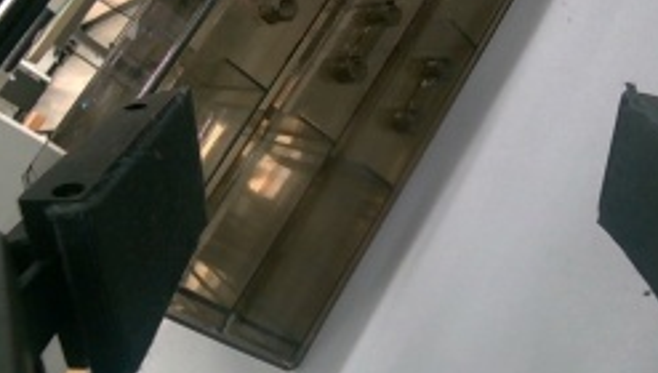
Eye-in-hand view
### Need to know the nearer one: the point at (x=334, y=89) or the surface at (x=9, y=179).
point at (x=334, y=89)

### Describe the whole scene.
A smoky, see-through plastic container lies at an angle on a plain pale surface. Dark gripper fingers show at the left and right edges of the view. Part of a cluttered, brighter background is visible at the upper left.

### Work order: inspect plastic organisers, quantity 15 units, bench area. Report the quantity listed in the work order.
15 units

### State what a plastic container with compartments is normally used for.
It is normally used for storing and organising small items.

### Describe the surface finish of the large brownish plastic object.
Glossy and see-through, with reflections

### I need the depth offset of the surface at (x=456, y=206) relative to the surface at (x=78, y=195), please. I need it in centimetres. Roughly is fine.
13

